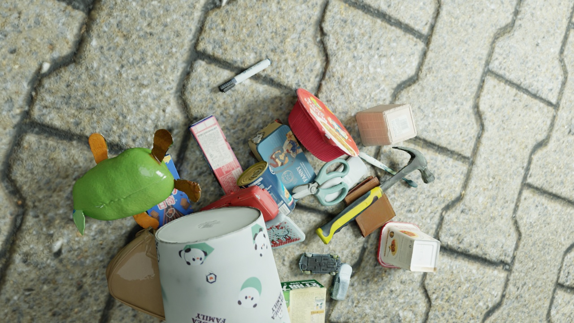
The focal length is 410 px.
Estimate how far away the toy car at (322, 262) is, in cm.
97.2
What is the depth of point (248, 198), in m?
0.816
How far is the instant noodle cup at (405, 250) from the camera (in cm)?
100.1
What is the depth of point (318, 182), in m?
0.902
